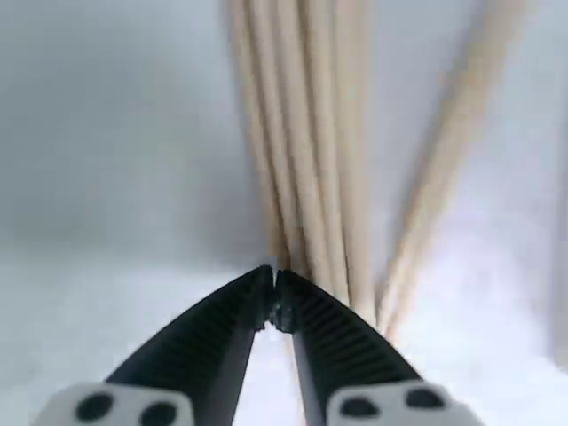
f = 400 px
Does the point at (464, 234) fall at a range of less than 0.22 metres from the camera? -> yep
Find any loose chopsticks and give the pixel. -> (311, 161)
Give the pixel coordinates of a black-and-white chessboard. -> This photo doesn't show any black-and-white chessboard.
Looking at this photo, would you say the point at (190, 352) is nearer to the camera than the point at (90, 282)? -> yep
